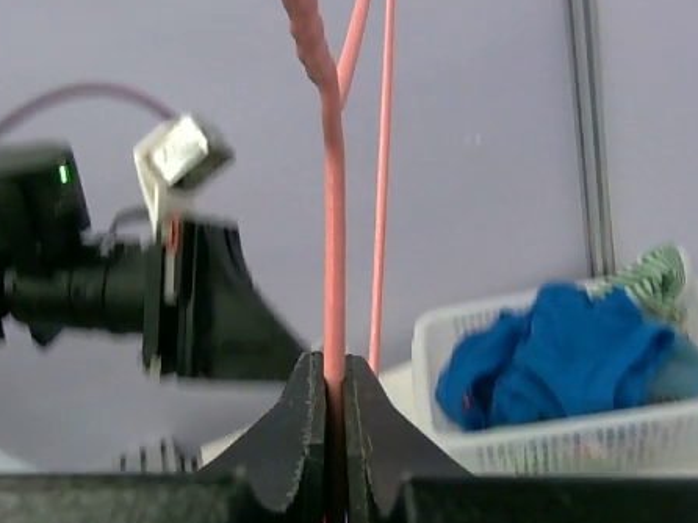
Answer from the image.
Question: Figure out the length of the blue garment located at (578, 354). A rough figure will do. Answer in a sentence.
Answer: The longest measurement of the blue garment located at (578, 354) is around 24 cm.

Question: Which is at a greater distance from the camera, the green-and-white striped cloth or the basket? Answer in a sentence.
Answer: Of the two, the green-and-white striped cloth and the basket, the farther is the green-and-white striped cloth.

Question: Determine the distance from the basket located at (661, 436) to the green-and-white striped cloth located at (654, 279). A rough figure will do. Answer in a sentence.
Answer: As the crow flies, the basket located at (661, 436) to the green-and-white striped cloth located at (654, 279) is 20 cm.

